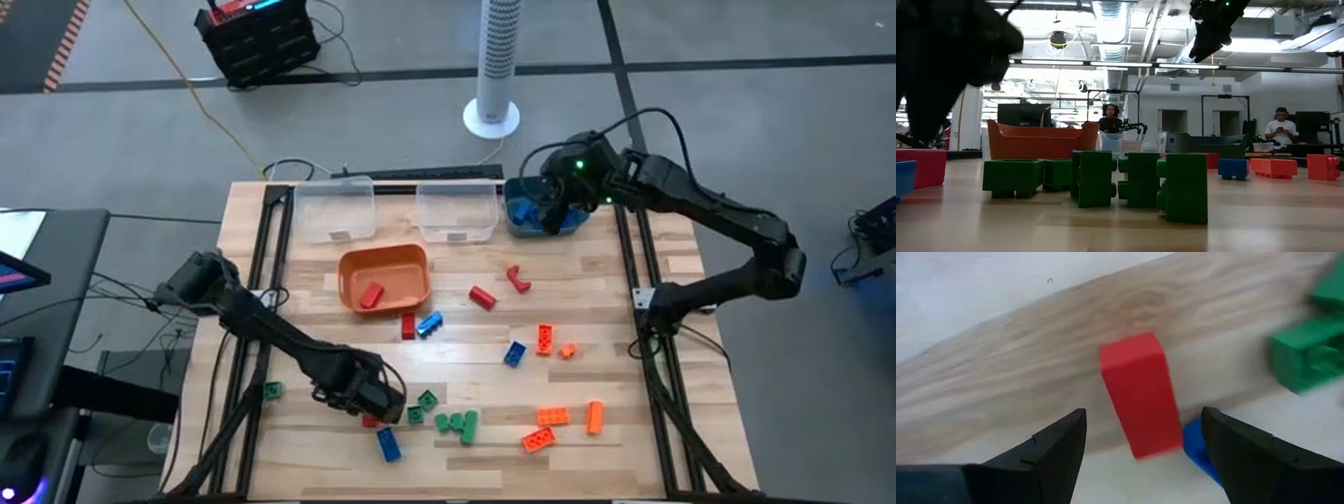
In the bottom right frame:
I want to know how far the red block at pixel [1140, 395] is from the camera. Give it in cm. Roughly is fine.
10 centimeters
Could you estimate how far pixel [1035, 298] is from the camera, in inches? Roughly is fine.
4 inches
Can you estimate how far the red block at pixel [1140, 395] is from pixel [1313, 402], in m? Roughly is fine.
0.14 meters
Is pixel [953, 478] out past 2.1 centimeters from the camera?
yes
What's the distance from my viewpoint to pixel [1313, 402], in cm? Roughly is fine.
16 centimeters
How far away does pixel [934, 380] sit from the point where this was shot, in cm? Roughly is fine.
12 centimeters
